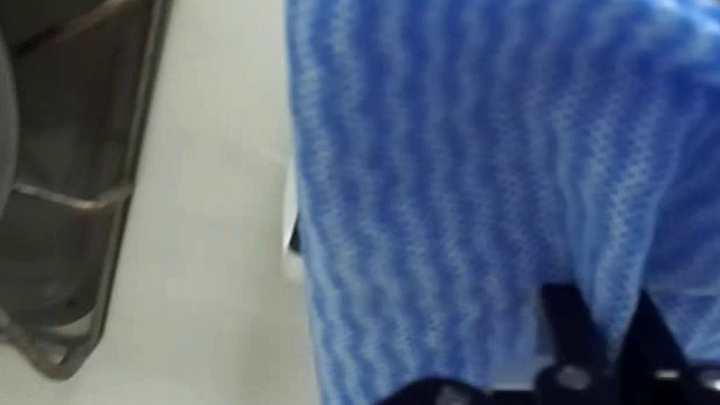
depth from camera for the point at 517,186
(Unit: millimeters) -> 154
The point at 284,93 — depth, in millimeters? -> 406
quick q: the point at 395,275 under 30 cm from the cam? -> yes
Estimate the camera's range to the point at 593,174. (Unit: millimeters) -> 145
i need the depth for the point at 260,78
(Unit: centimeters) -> 40.3
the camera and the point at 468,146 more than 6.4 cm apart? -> yes
